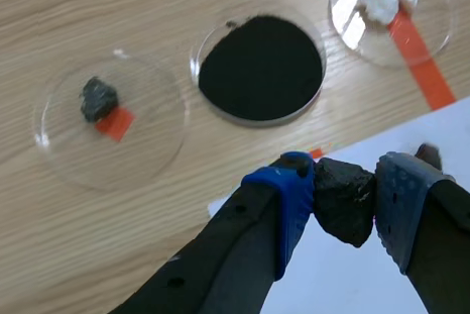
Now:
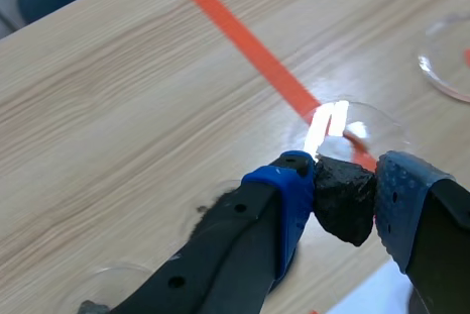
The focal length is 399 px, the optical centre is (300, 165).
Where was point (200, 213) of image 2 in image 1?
[229, 28]
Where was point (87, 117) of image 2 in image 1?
out of view
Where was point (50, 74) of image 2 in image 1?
out of view
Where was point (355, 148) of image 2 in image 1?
[399, 9]
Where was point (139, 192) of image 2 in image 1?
out of view
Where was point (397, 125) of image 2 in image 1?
[448, 0]
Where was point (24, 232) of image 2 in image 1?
out of view
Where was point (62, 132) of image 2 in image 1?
out of view
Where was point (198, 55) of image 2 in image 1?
out of view
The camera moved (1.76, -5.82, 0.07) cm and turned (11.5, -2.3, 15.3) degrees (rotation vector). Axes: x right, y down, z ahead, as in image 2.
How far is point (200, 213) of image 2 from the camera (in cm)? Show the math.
Same point in image 1: (229, 28)
Lens distortion: small
Without the rotation = (229, 28) rotated by (-11.5, 2.3, -15.3) degrees = (226, 133)
Parallax in y = 133 - 213 = -80 px
Pixels from centre = 133 - 165 = -32 px
Depth = (focal length * move down - pixels from centre * move ahead) / parallax = (399 * (-5.82) - (-32) * 0.07) / (-80) = (-2322.18 - (-2.24)) / (-80) = -2319.94 / (-80) = 29.0 cm
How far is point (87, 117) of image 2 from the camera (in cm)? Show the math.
Same point in image 1: out of view, so can't triangulate
Depth by eye: about 33.3 cm
